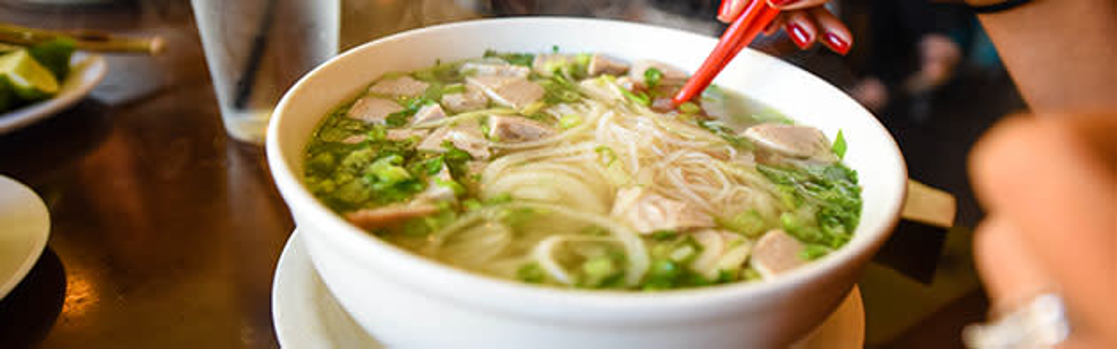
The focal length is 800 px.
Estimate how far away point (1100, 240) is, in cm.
18.2
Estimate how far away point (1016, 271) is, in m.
0.204
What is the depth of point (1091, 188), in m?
0.178
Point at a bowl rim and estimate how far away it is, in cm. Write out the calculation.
Position in the image: (532, 293)
Edges: (277, 186), (862, 261)
Apparent span = sqrt((862 - 277)^2 + (261 - 186)^2) = 590 px
Actual span ≈ 19.0 cm
Depth = focal length * actual span / apparent span = 800 * 19.0 / 590 = 25.8 cm
